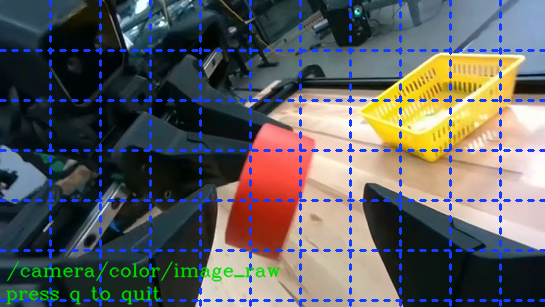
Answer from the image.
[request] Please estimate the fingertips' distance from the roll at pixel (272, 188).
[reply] 0.016 m
